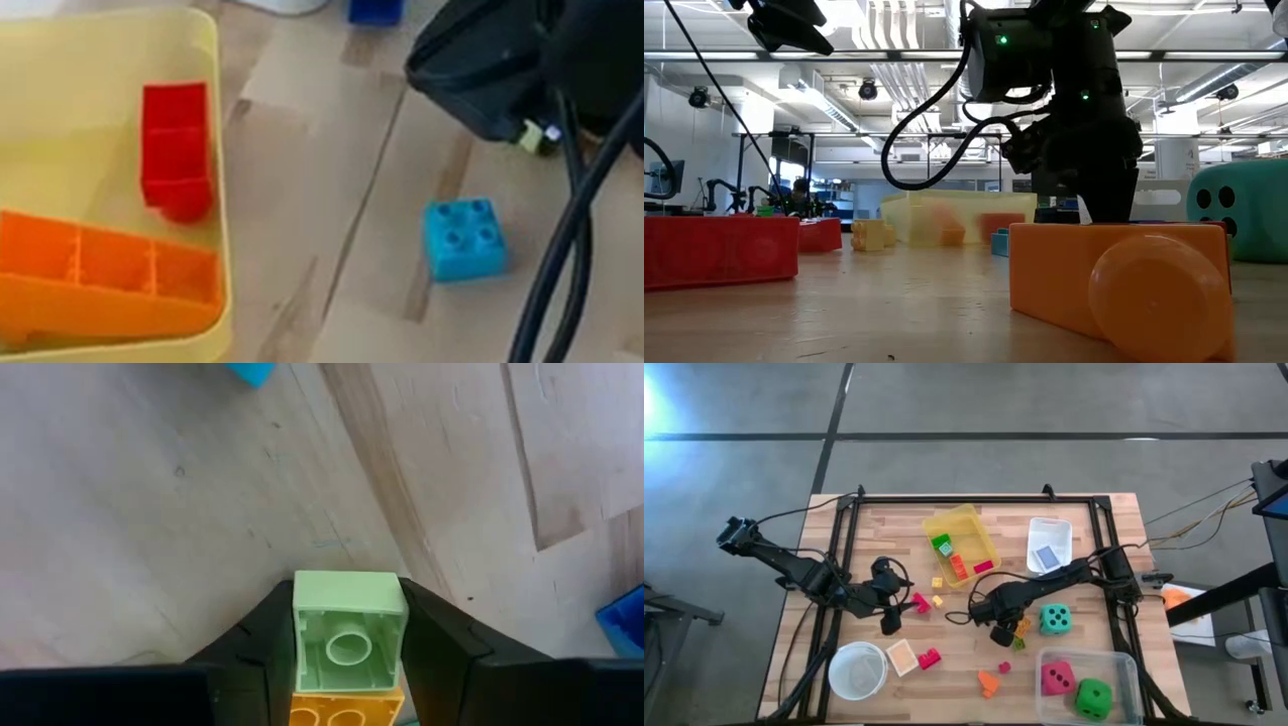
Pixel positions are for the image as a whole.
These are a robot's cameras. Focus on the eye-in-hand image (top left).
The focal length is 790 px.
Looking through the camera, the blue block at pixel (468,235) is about 36.7 centimetres away.
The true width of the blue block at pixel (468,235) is 3.7 centimetres.
